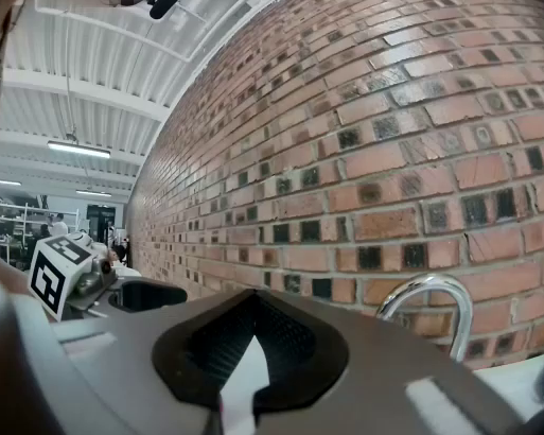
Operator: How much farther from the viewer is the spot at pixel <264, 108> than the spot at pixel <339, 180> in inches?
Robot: Approximately 5.7in.
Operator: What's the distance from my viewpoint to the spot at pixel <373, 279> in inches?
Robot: Approximately 10.3in.
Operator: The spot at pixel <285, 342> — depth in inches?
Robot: Approximately 3.0in.
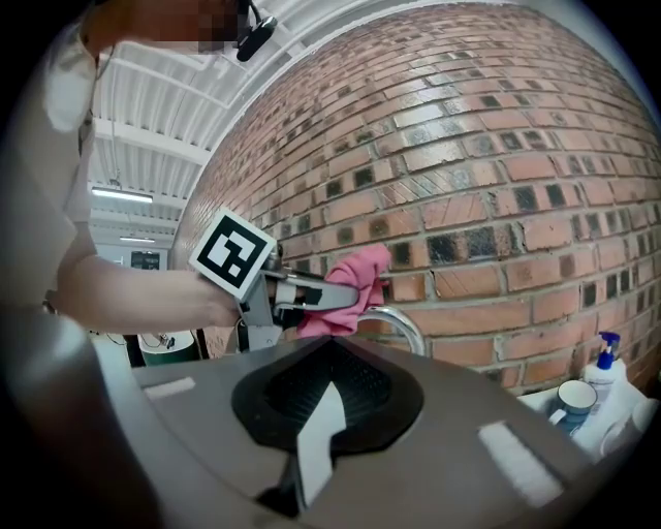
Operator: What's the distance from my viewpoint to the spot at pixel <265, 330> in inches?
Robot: Approximately 6.1in.
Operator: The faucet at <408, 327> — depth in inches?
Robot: Approximately 7.2in.
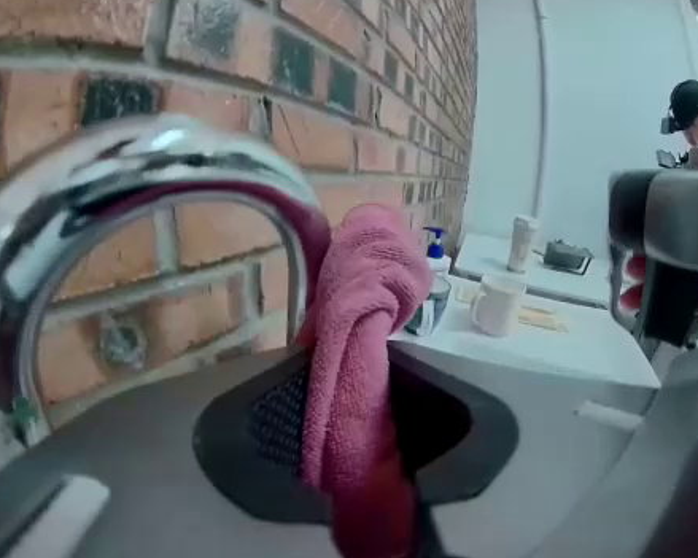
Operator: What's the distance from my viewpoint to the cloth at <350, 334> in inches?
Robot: Approximately 3.3in.
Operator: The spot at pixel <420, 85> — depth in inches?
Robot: Approximately 13.1in.
